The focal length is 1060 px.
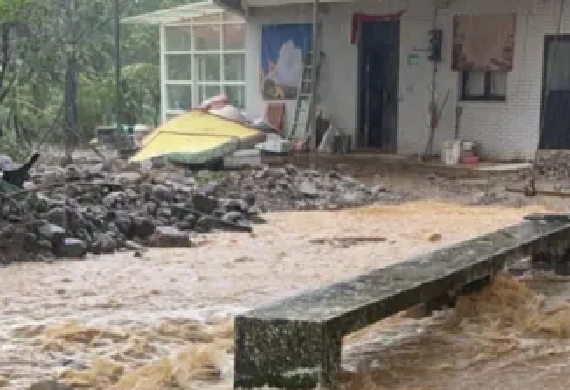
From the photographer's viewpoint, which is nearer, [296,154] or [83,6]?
[296,154]

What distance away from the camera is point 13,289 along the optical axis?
9439 millimetres

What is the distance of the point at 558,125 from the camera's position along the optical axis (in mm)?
18722

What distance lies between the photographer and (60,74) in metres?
26.4

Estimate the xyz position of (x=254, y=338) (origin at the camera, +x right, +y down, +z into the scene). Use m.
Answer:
(-0.13, 0.63, 4.63)

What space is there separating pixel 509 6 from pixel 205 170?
6.31 m

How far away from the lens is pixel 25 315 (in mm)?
8395

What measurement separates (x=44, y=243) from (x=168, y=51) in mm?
16494

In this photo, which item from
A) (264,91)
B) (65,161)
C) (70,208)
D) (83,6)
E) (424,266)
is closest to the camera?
(424,266)

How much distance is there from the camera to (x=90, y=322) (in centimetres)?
802

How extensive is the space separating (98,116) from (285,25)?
22.3ft

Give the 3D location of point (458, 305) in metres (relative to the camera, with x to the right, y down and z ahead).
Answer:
(1.10, 0.69, 6.63)

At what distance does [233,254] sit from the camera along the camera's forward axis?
11.3 metres

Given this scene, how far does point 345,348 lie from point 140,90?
24.5 metres

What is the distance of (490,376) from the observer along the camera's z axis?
521 centimetres

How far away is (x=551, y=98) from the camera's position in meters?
18.7

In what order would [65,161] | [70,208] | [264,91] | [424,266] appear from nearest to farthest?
[424,266] → [70,208] → [65,161] → [264,91]

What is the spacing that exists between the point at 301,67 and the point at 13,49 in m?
6.15

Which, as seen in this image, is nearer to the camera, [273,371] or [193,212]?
[273,371]

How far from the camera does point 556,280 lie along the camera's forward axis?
7472mm

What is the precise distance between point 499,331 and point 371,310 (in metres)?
1.44

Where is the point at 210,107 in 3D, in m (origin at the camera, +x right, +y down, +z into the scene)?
(-1.42, -1.68, 20.49)

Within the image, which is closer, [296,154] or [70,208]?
[70,208]
